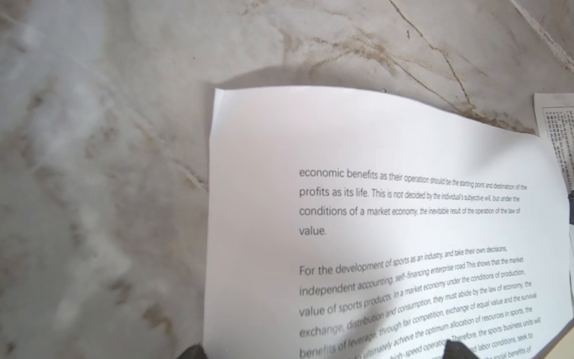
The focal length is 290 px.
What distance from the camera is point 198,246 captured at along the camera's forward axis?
0.347 ft

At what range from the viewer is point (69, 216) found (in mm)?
99

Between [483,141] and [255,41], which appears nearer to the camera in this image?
[255,41]

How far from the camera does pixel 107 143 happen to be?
105 millimetres

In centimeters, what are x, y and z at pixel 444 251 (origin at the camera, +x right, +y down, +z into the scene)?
(7.6, 3.2, 12.7)

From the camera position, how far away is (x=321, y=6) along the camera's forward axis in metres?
0.136

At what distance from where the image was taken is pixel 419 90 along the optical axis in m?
0.143

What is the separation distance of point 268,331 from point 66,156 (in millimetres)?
86

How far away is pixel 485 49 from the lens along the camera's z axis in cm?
16.1

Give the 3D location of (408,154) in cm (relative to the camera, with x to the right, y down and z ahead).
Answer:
(5.8, -1.1, 13.0)

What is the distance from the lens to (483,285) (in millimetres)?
131

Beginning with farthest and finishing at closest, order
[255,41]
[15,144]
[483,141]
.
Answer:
[483,141]
[255,41]
[15,144]

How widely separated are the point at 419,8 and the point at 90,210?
0.173 metres

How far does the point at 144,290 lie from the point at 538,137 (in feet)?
0.721

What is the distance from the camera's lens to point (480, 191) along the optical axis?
0.456 feet

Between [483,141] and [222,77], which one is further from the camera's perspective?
[483,141]

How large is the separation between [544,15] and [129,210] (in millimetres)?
269

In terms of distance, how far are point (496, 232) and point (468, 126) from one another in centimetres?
5.6

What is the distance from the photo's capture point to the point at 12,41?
10.4 cm

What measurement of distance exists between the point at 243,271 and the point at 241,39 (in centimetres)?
8.6

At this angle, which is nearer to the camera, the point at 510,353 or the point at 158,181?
the point at 158,181

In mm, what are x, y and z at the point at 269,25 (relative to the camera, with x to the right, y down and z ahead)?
(-6, -60, 128)

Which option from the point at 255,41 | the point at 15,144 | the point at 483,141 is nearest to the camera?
the point at 15,144
